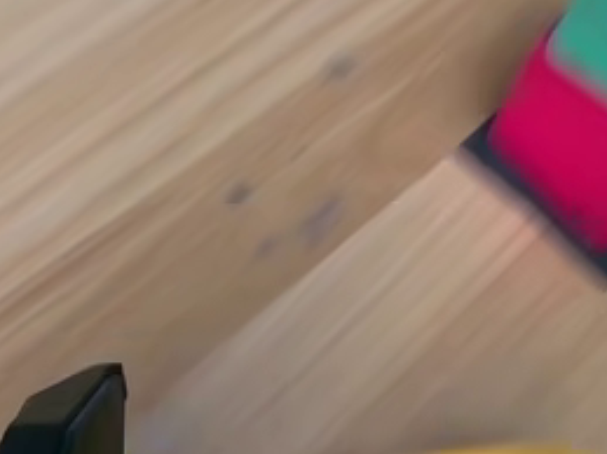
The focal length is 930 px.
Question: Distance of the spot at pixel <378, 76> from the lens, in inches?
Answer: 9 inches

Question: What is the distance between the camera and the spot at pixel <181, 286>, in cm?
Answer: 20 centimeters

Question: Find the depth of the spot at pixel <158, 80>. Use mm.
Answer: 229 millimeters

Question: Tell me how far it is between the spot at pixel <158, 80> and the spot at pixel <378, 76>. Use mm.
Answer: 54 millimeters

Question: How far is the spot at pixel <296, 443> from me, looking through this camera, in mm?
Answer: 190 millimeters

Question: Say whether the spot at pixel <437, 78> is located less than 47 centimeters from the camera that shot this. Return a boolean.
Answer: True

